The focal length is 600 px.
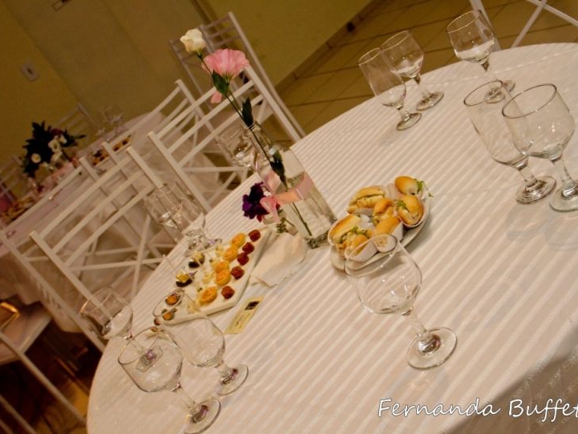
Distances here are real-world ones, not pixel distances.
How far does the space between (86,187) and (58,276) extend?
0.49 meters

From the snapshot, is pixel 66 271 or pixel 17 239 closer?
pixel 66 271

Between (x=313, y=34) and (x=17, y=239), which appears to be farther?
(x=313, y=34)

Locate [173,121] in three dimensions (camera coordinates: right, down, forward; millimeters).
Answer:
(-483, -399, 2480)

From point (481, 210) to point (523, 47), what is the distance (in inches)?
26.3

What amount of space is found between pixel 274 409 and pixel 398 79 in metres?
0.93

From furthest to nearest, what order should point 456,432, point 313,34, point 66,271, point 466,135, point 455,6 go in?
point 313,34 → point 455,6 → point 66,271 → point 466,135 → point 456,432

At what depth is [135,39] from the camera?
5.41m

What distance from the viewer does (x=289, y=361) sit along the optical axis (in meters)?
1.12

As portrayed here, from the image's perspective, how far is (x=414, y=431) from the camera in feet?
2.67

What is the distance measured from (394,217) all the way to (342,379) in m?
0.34

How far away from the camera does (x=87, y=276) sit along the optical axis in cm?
300

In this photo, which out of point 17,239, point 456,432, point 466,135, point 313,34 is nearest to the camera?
point 456,432

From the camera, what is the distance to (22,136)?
547 cm

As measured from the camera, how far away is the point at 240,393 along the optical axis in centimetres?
112

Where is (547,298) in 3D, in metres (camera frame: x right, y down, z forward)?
(0.37, 0.12, 0.85)

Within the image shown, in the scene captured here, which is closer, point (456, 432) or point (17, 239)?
point (456, 432)

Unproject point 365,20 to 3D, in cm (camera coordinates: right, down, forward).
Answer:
(80, -206, 626)

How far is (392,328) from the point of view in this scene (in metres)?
1.01

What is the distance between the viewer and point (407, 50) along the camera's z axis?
155cm

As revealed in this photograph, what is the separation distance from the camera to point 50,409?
3443 millimetres

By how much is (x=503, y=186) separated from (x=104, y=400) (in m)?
1.02

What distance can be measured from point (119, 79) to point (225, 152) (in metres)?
3.95
